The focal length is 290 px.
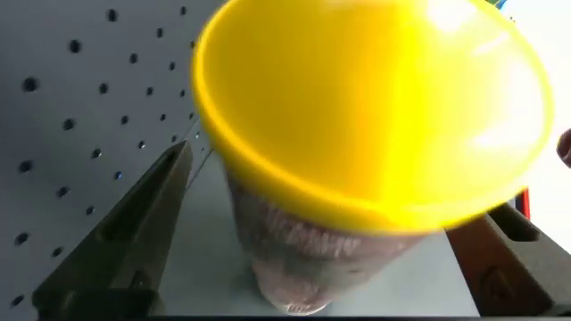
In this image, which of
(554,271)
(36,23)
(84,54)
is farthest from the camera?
(84,54)

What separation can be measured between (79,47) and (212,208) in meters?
0.16

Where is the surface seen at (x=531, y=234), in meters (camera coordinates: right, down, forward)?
(0.069, 0.019, 0.081)

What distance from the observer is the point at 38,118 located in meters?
0.13

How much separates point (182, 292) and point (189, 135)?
0.12m

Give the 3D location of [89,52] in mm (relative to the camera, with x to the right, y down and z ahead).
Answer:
(-93, -54, 139)

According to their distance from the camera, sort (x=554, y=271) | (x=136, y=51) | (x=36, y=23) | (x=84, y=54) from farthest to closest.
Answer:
(x=136, y=51)
(x=84, y=54)
(x=36, y=23)
(x=554, y=271)

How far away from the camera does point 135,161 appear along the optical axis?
19.5 centimetres

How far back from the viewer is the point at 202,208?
0.845ft

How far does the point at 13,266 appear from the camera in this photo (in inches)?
5.44

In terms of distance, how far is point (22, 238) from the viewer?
13.9 cm

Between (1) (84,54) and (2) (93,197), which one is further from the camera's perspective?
(2) (93,197)

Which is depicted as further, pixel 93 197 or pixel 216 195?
pixel 216 195

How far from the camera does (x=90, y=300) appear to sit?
0.201 ft

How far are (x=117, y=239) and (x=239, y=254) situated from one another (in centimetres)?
16.6

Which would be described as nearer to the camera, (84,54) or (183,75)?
(84,54)

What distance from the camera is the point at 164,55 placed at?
18.7cm

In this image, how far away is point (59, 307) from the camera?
0.06 meters

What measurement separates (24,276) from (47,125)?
77mm

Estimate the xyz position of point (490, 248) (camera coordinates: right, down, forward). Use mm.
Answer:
(59, 24, 83)

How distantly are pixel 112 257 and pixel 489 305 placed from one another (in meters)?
0.10

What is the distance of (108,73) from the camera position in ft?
0.50

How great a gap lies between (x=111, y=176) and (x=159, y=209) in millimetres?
109
